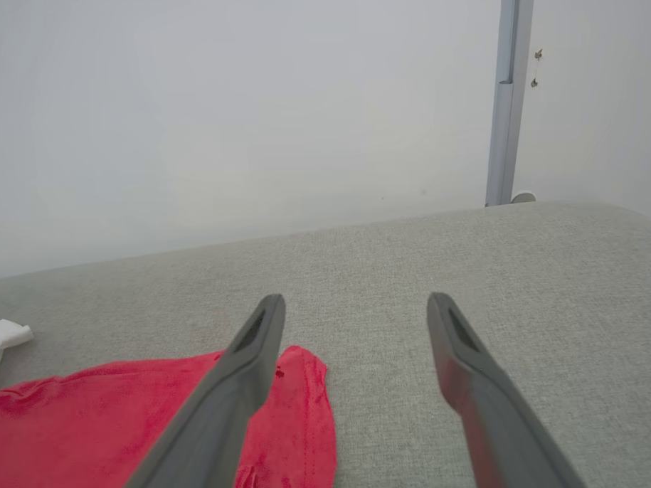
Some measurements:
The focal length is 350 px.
Operator: What's the distance to the grey cushion seen at x=533, y=293 from the camera position? Tell me briefly.
Robot: It's roughly 26.1 centimeters from the lens.
Operator: Camera distance of the spot at pixel x=496, y=378? Tell me briefly.
Robot: 7.1 centimeters, roughly.
Operator: Please report the distance between the lens and the spot at pixel x=307, y=33. Tell me briefly.
Robot: Somewhere near 43.4 centimeters.
Operator: Ranking the spot at pixel x=131, y=112 and the spot at pixel x=427, y=6 by distance from the camera, which comes out farther? Tell me briefly.
Robot: That's the spot at pixel x=131, y=112.
Operator: Find the depth of the spot at pixel x=282, y=75. Tell me briefly.
Robot: It's 46.2 centimeters away.
Operator: Estimate depth: the spot at pixel x=410, y=193. Tell me briefly.
Robot: The spot at pixel x=410, y=193 sits about 55.9 centimeters away.
